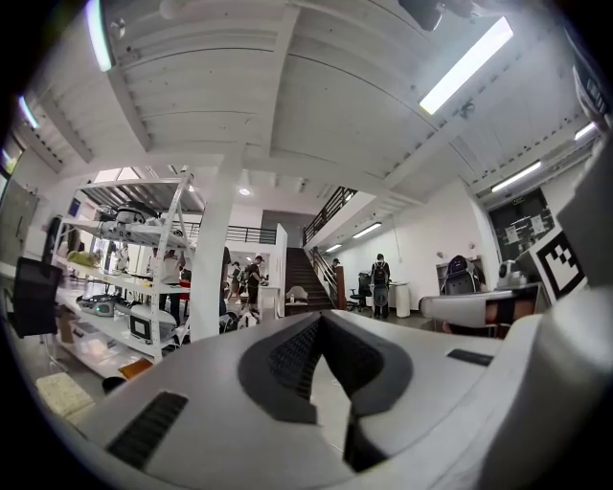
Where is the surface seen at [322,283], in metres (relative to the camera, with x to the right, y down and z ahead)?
(0.303, 1.333, 4.434)

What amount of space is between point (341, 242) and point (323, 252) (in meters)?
0.82

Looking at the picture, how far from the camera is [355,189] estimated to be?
7.080ft

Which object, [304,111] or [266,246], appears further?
[266,246]

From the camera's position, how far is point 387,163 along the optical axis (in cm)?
184.1

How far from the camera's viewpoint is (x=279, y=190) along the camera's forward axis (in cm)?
701.9

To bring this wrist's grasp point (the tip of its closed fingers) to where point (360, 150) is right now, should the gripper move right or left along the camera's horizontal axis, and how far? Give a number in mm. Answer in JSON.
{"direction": "right", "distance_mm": 622}

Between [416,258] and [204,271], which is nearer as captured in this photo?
[204,271]

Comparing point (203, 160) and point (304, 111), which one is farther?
point (203, 160)

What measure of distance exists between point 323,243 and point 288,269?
153.0cm

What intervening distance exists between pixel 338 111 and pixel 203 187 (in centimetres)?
513.4

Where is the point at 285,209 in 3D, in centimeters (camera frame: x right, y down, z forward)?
(-132.5, -161.1, 700.5)

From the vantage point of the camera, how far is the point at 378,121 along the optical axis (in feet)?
4.05

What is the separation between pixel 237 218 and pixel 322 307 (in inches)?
212.33

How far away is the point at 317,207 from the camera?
7550mm

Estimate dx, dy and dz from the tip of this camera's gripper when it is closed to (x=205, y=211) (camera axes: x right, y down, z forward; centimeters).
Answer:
(-104.1, -34.8, 108.4)

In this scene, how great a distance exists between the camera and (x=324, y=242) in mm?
5065

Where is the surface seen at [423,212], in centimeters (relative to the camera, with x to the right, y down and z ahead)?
(232.3, -59.8, 256.7)

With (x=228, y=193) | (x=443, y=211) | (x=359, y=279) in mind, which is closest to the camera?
(x=228, y=193)

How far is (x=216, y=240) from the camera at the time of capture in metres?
1.20

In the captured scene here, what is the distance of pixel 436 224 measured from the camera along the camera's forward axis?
2294mm

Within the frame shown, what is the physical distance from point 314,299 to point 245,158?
10.997ft

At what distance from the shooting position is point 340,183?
6.614 ft

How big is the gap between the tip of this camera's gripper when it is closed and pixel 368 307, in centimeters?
413.8

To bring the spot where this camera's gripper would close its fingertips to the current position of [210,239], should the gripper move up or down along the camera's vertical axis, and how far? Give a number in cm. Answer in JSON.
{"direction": "up", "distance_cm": 6.9}

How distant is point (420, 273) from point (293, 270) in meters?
3.63

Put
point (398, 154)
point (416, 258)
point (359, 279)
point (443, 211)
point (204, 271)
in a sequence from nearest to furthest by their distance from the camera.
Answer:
point (204, 271) < point (398, 154) < point (443, 211) < point (416, 258) < point (359, 279)
